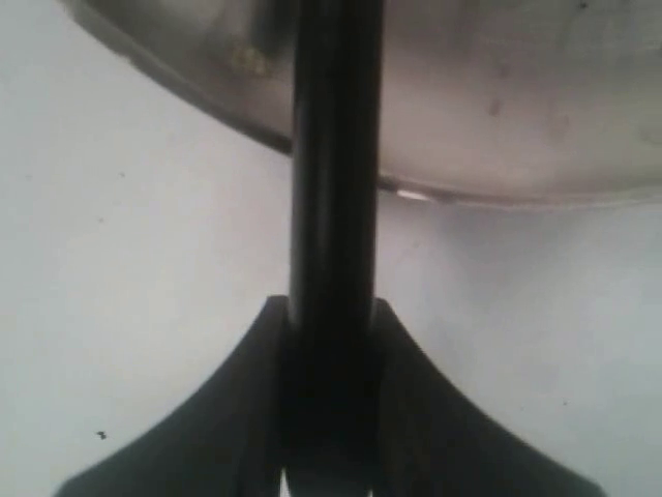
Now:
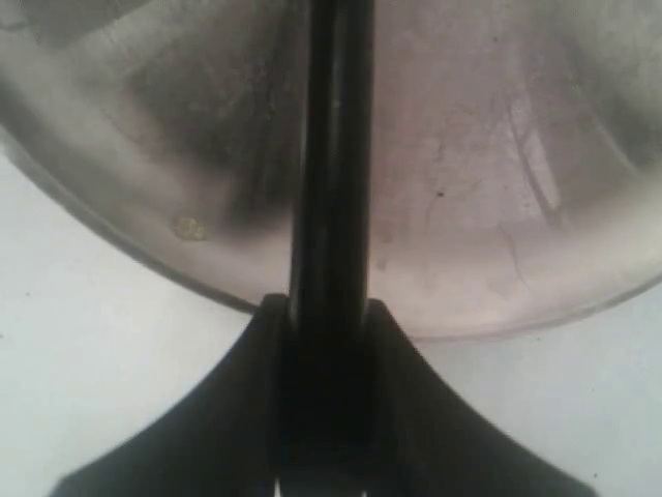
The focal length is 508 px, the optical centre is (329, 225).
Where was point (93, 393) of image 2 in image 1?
[173, 268]
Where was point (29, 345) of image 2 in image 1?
[98, 217]
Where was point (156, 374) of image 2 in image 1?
[237, 248]
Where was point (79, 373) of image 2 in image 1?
[155, 247]
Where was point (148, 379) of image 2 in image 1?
[229, 253]
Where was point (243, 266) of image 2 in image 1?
hidden
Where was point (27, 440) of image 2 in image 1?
[111, 314]
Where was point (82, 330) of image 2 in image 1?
[152, 201]
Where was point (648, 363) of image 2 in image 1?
out of view
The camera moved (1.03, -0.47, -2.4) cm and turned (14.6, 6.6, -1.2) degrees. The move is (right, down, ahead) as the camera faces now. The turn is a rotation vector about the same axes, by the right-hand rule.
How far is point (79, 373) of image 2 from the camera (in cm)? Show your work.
Match in image 1: (155, 247)
Lens distortion: small
With the camera's turn undone = (155, 247) rotated by (-14.6, -6.6, 1.2) degrees = (75, 381)
Parallax in y = 381 − 373 = 8 px, too small to triangulate
Estimated depth ≈ 14.1 cm
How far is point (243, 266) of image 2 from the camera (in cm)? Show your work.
Match in image 1: hidden, so can't triangulate
Estimated depth ≈ 13.9 cm
